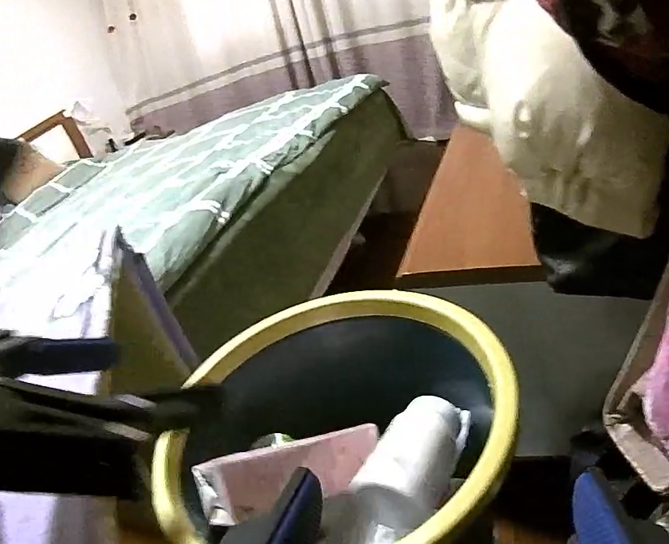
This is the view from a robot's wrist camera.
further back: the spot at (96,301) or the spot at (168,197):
The spot at (168,197).
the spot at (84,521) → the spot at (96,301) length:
10 in.
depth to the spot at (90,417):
6 in.
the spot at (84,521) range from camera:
8 in.
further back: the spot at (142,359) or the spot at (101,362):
The spot at (142,359).
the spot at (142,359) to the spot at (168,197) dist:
30 in.
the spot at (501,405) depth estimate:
9 in.
